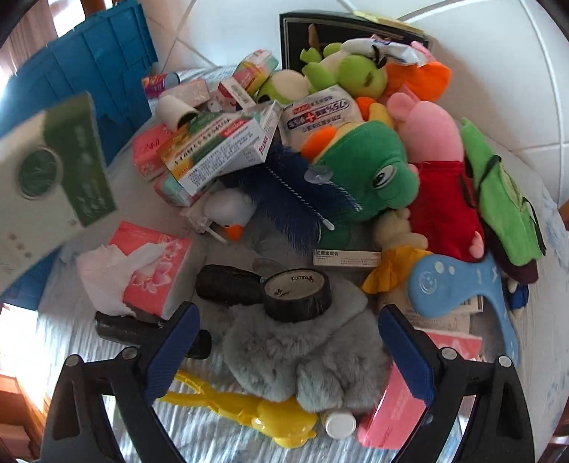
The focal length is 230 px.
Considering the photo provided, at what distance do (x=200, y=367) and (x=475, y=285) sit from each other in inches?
11.34

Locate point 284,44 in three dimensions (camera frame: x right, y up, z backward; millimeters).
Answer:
(-1, 381, -356)

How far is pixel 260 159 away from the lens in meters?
0.201

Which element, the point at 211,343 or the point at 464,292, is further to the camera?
the point at 211,343

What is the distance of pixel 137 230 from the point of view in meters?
0.223

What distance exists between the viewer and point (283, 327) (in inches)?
5.98

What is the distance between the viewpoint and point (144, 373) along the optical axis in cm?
5.8

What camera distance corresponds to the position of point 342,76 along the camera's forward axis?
0.765ft

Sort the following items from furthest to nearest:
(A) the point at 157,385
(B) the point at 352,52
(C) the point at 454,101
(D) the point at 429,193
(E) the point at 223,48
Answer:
(E) the point at 223,48 > (C) the point at 454,101 > (B) the point at 352,52 > (D) the point at 429,193 > (A) the point at 157,385

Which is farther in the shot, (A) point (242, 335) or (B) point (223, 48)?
(B) point (223, 48)

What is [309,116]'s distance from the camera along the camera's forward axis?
24.7 cm

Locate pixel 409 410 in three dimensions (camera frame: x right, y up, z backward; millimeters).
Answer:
(101, -143, -123)

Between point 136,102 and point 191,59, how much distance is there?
38.1 cm

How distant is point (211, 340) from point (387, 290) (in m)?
0.179

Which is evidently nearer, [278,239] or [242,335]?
[242,335]

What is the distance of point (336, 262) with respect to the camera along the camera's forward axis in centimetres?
22.2

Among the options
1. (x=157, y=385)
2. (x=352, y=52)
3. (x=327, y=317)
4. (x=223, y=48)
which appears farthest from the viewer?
(x=223, y=48)

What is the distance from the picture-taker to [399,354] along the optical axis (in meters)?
0.082

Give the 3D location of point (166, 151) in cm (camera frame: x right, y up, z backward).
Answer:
(-13.4, 9.2, -22.8)

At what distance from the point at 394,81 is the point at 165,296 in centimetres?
38.4

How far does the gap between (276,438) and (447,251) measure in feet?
0.757

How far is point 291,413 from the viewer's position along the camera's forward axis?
5.74 inches

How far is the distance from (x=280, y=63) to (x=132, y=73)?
38.3 centimetres
